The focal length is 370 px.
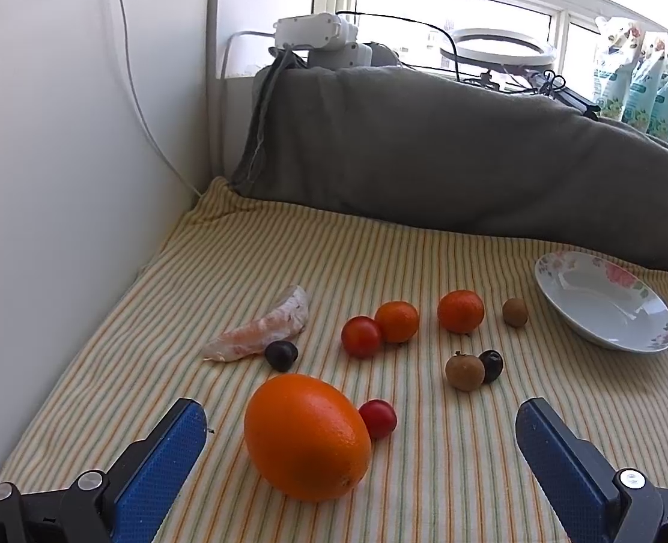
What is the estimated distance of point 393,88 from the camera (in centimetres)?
37.9

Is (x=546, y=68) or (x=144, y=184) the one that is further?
(x=546, y=68)

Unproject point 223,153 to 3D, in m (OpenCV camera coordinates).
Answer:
(-0.155, -0.166, 0.483)

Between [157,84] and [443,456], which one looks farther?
[157,84]

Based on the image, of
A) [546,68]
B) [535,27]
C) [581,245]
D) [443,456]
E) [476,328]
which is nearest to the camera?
[443,456]

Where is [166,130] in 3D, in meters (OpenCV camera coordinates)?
(-0.194, -0.163, 0.372)

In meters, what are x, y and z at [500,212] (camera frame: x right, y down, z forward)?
(0.210, -0.077, 0.432)

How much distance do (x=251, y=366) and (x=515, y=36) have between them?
84.0cm

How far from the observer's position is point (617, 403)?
21.9 cm

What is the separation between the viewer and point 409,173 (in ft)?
1.40

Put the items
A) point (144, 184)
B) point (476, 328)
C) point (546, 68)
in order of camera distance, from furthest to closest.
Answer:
point (546, 68) > point (144, 184) > point (476, 328)

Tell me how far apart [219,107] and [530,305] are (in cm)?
44.8

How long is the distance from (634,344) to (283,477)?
33.6 centimetres

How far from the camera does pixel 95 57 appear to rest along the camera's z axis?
8.97 inches

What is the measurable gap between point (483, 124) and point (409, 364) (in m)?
0.28

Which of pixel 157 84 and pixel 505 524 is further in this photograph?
pixel 157 84

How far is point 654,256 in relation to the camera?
1.294ft

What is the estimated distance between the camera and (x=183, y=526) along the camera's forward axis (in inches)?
6.03

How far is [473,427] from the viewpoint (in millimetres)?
217

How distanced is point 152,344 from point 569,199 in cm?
49.2

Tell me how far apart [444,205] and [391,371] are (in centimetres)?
25.4

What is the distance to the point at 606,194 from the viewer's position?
1.257ft

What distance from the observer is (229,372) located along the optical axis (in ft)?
0.84
